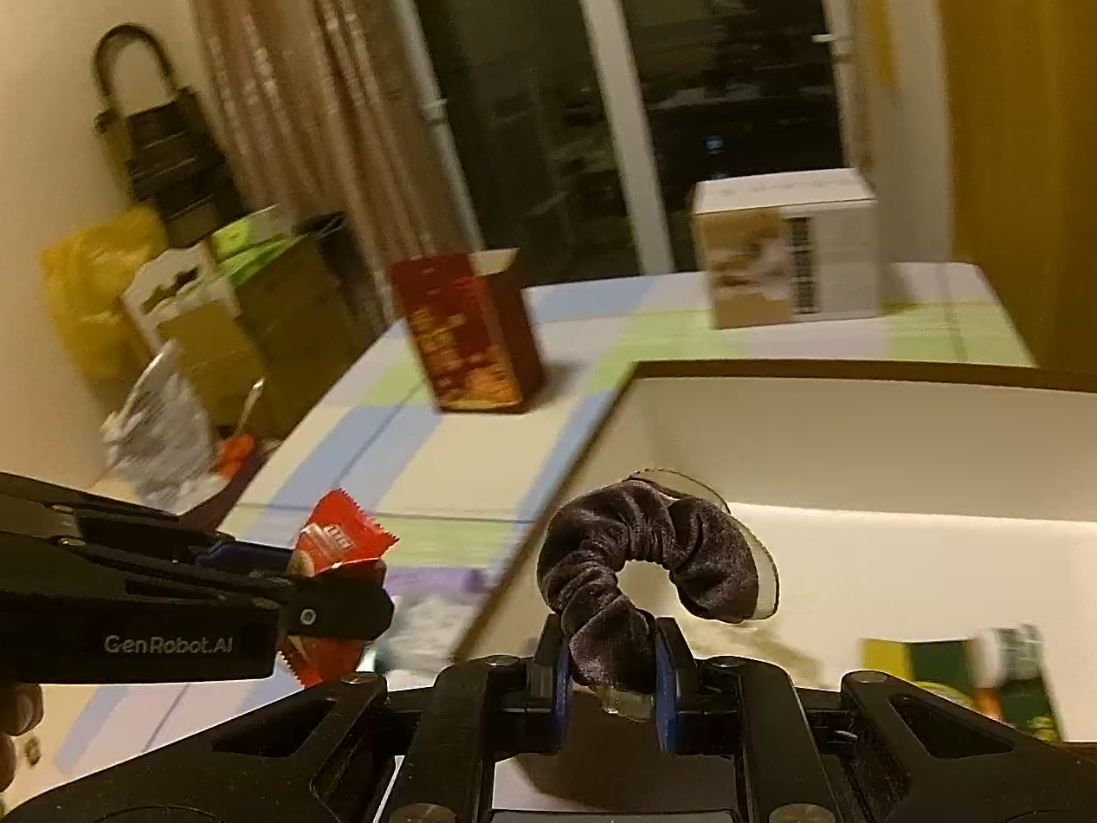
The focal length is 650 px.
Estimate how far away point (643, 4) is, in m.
1.376
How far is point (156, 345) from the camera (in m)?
1.211
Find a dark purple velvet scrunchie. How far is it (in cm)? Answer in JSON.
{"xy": [624, 521], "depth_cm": 14.0}
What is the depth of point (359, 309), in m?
1.731
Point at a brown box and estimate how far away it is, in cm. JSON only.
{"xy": [461, 302], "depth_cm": 55.4}
